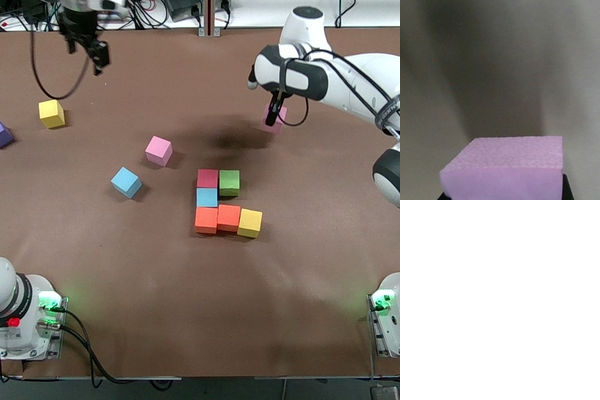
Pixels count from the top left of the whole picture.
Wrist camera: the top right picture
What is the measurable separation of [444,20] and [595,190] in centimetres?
20.5

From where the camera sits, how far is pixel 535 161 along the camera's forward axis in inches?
5.13

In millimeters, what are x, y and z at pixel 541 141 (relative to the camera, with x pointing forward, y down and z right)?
(167, 26, 26)

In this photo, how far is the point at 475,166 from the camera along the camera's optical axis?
0.426 feet

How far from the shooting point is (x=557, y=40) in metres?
0.224

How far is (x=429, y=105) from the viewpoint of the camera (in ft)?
0.857

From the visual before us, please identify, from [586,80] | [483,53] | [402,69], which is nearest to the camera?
[586,80]

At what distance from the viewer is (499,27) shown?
236mm

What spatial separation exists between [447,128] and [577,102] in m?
0.123

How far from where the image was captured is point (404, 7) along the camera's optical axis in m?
0.257

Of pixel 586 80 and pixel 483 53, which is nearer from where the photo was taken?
pixel 586 80

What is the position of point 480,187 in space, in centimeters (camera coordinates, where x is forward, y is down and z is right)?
(12.8, 4.1, -0.9)

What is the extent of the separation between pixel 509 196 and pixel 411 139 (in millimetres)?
170

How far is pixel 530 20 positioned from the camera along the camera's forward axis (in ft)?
0.748

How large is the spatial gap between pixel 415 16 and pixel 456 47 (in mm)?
50

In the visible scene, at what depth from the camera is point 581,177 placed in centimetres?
23.3

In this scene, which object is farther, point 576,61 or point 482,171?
point 576,61

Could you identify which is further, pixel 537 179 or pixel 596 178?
pixel 596 178

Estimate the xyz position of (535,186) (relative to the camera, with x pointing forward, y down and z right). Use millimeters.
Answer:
(123, 40, 16)

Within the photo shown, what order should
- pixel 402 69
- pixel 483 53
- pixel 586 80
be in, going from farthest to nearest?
1. pixel 402 69
2. pixel 483 53
3. pixel 586 80

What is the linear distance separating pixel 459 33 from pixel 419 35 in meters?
0.040

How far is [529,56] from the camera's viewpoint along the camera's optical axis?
0.761 feet

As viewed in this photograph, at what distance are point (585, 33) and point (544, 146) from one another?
0.114 meters
